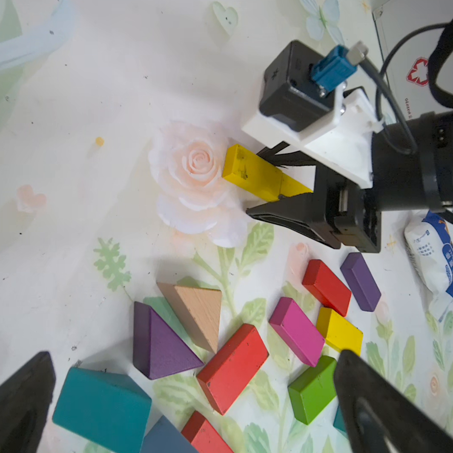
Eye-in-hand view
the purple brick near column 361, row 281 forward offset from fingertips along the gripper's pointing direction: 20.1 cm
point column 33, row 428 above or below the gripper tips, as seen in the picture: below
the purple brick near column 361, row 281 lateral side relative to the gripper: right
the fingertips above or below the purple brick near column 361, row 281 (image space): below
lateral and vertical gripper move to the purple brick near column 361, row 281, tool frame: 19.2 cm to the right, 13.8 cm down
